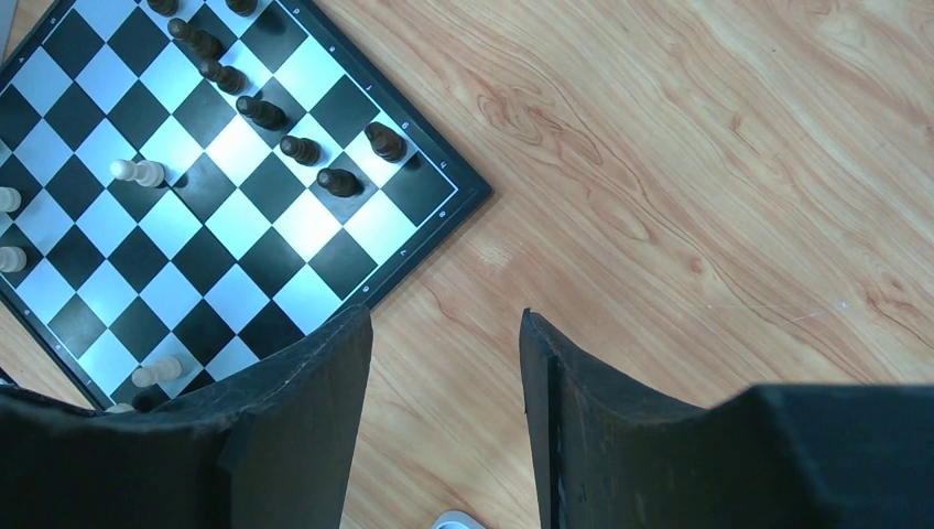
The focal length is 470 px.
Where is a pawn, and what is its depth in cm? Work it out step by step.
Location: (300, 148)
Edge pixels: (280, 147), (320, 155)
Size in the image = √((320 - 280)² + (155 - 147)²) = 41 px
Physical size ≈ 2.3 cm
Distance from the camera = focal length × physical size / size in the image = 470 × 2.3 / 41 = 26.4 cm
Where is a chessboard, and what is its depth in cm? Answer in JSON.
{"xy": [196, 269], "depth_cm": 29.2}
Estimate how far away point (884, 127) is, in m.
0.26
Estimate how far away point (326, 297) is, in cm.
28.3
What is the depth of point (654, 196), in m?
0.27
